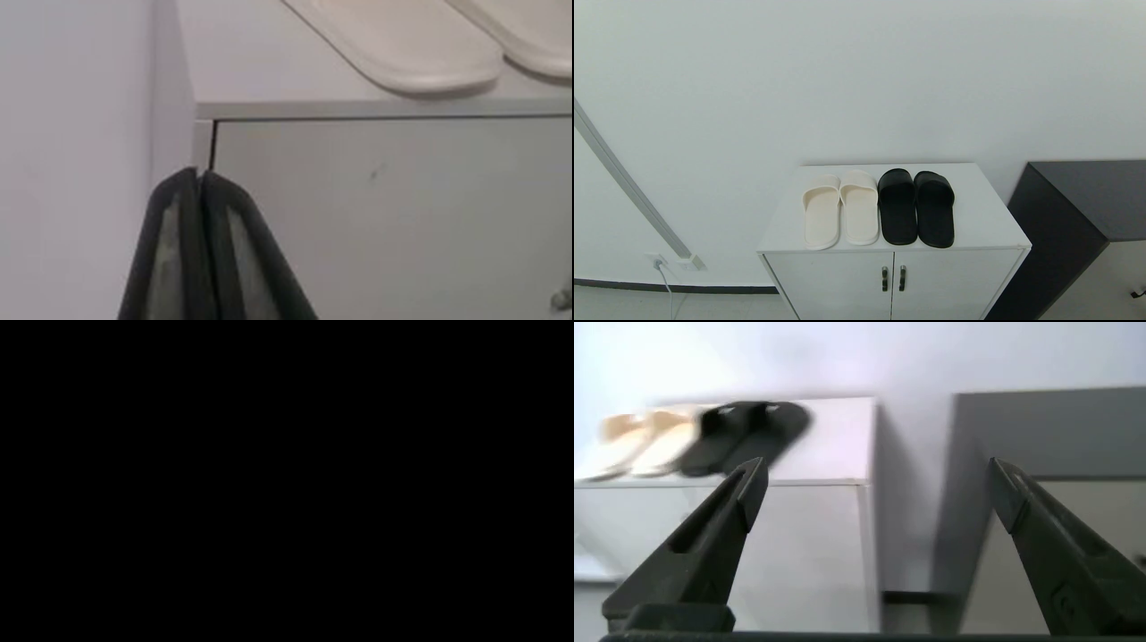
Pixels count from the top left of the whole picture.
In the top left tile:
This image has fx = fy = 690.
**Point (3,160) nearer to the lens than point (318,253)?**
No

**Is point (30,211) more remote from the camera than point (543,261)?**
Yes

**Find the distance between point (349,230) and the camera. In mm, please. Digits only.**
325

**When you look at this picture and think about how far things are from the camera, which would you say is nearer, point (549,260) or point (152,32)?**
point (549,260)

